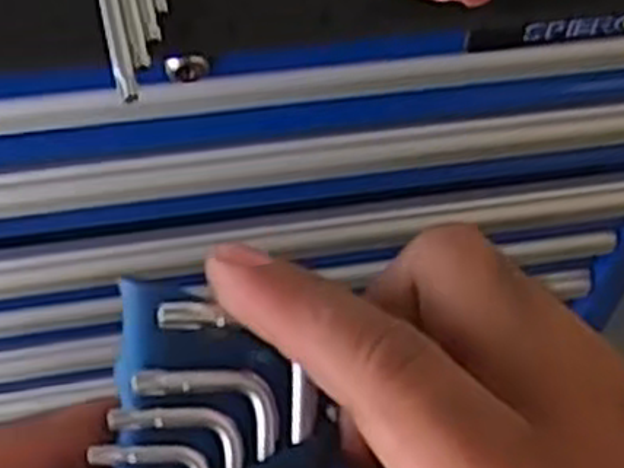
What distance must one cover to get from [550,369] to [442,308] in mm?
24

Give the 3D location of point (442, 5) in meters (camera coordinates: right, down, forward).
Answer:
(0.062, -0.110, 0.491)

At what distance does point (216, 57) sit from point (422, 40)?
0.346 ft

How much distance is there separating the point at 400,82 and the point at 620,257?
32.8 centimetres

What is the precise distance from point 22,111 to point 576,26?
0.934 ft

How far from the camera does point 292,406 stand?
0.706 feet

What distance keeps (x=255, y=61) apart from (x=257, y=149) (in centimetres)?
20.6

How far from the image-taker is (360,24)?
20.01 inches

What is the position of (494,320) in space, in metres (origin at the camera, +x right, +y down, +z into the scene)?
(0.034, 0.016, 0.194)

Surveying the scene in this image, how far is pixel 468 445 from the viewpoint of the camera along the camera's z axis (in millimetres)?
179

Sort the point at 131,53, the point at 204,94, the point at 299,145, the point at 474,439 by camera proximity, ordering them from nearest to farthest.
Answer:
the point at 474,439
the point at 131,53
the point at 204,94
the point at 299,145

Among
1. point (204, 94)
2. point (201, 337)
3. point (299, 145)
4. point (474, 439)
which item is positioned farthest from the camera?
point (299, 145)

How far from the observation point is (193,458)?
0.210m

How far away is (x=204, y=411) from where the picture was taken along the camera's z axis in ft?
0.689

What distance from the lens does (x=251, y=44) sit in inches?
19.87

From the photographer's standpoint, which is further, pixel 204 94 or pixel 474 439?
pixel 204 94

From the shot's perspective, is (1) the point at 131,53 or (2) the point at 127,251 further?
(2) the point at 127,251

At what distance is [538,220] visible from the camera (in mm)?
774

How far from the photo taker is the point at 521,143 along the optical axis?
2.378 feet

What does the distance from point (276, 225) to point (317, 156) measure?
7.6 centimetres

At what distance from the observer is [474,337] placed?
7.69 inches

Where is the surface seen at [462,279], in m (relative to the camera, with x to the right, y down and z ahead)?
(0.029, 0.009, 0.198)

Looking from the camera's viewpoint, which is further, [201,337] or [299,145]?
[299,145]
